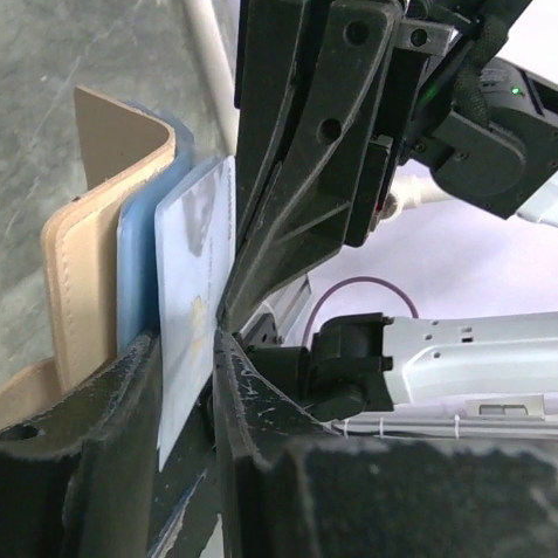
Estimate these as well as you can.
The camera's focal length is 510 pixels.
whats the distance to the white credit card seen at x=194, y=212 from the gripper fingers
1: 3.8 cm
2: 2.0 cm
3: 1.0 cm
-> 1
